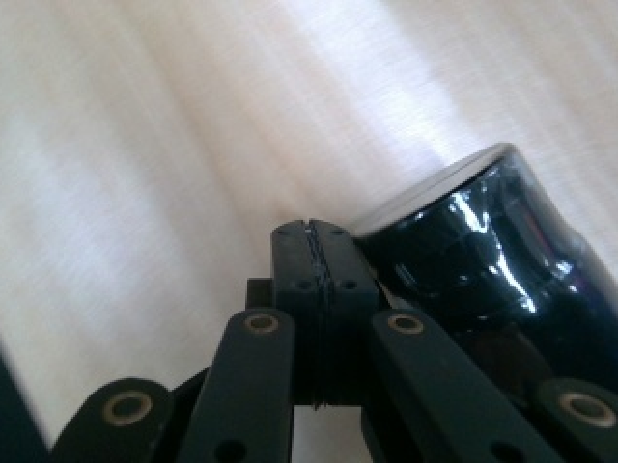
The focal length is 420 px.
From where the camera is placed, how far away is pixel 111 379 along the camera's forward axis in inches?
4.89

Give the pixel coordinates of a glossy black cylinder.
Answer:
(479, 251)

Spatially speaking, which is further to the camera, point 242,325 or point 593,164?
point 593,164

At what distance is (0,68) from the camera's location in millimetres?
130

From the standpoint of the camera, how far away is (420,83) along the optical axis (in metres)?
0.117

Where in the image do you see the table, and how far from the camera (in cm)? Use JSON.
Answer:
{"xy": [153, 124], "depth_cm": 12.4}

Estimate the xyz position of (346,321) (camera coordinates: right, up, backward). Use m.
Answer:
(0.007, -0.016, -0.077)

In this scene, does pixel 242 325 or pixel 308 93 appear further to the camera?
pixel 308 93

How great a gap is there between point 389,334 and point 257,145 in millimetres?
71

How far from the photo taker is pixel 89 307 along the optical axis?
0.411 feet

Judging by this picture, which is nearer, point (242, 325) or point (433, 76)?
point (242, 325)

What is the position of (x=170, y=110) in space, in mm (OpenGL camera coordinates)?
(-42, 37, -124)

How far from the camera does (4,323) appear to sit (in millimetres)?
128

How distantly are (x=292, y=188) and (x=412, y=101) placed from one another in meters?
0.040

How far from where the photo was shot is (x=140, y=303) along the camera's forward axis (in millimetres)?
124

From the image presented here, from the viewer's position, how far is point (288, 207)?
0.120 m

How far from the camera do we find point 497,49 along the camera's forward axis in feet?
0.378

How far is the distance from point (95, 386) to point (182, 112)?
0.089 m
